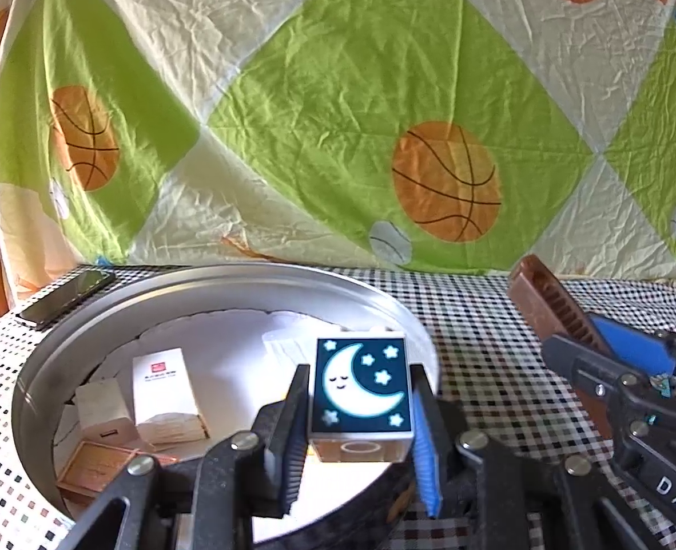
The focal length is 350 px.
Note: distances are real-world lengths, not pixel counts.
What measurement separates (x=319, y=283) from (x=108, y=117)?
15.20 inches

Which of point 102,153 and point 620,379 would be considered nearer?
point 620,379

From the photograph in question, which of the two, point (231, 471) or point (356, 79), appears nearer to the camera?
point (231, 471)

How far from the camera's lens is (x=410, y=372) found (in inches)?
4.25

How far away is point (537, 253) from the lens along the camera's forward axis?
463 millimetres

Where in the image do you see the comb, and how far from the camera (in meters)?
[552, 296], 0.144 meters

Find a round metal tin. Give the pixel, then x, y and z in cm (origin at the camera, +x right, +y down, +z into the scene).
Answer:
(83, 331), at (-20.1, 4.2, 22.0)

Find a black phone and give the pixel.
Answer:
(66, 296)

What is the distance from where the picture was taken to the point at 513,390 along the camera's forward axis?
25.1 centimetres

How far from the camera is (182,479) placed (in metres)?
0.066

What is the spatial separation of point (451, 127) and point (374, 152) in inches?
3.97

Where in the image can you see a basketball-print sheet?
[369,96]

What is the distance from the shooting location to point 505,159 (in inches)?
15.75

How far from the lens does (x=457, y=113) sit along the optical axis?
0.377 metres

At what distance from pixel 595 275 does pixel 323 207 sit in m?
0.456

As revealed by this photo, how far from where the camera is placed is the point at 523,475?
0.062m

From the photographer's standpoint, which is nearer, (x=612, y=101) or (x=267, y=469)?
(x=267, y=469)

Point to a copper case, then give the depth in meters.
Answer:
(95, 468), 0.136 meters

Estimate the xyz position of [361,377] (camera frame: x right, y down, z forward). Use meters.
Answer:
(0.007, 0.031, 0.104)

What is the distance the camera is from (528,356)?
294mm

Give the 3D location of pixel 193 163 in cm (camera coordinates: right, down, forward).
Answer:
(-19.2, -14.8, 42.0)
